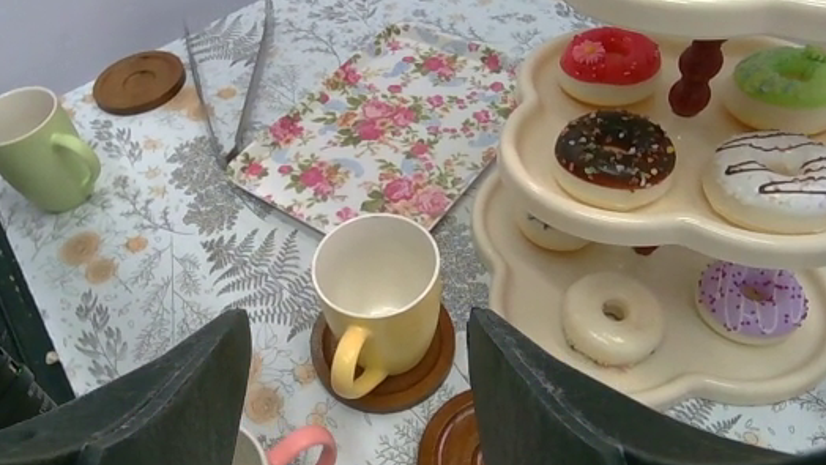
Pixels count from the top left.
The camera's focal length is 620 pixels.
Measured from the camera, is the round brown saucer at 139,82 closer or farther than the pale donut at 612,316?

farther

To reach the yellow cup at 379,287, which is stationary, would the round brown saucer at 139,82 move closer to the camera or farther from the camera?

closer

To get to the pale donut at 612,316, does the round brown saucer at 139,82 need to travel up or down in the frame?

down

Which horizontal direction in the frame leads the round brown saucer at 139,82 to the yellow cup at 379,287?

right

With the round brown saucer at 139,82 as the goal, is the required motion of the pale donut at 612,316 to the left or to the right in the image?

left

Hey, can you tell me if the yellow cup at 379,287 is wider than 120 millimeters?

no

